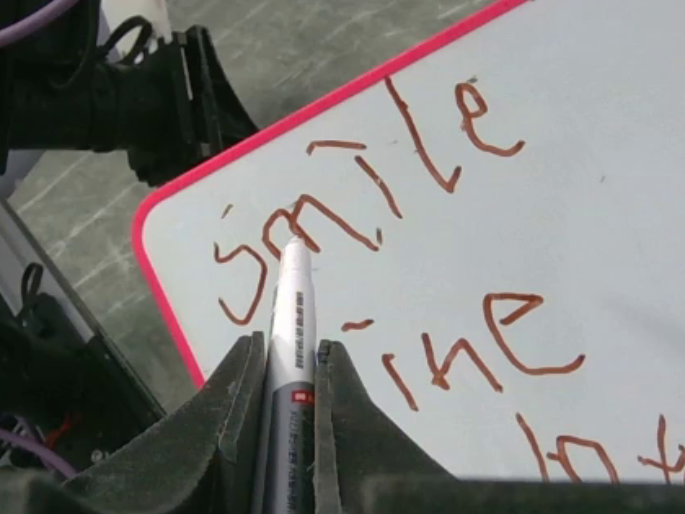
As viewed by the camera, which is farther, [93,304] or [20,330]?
[93,304]

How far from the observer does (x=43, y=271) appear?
64.5 centimetres

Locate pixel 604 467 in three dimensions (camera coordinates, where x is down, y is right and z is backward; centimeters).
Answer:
(9.2, 11.5, -31.3)

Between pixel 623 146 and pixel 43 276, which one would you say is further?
pixel 43 276

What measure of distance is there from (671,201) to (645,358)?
67 millimetres

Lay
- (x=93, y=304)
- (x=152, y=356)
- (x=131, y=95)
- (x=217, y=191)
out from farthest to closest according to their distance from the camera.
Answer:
1. (x=93, y=304)
2. (x=152, y=356)
3. (x=131, y=95)
4. (x=217, y=191)

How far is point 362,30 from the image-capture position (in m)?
0.585

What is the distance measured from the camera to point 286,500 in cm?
9.7

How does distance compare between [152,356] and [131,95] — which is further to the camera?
[152,356]

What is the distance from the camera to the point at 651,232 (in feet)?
0.971

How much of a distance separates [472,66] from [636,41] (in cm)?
6.6

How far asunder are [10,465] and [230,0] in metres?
0.461

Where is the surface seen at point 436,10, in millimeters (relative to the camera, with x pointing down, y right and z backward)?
(-192, 73, -556)

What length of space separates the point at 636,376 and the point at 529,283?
6.0cm

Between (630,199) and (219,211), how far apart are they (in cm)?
18.7

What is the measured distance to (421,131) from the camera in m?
0.316

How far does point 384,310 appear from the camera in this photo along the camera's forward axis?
1.086 ft

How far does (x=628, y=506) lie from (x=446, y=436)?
0.307m

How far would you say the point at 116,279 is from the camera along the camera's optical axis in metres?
0.606

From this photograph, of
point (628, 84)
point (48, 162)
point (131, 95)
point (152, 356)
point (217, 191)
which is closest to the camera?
point (628, 84)

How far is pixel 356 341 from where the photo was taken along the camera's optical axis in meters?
0.337

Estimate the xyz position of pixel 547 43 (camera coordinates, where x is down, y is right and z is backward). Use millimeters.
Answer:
(-89, 85, -297)

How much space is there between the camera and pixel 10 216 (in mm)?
714
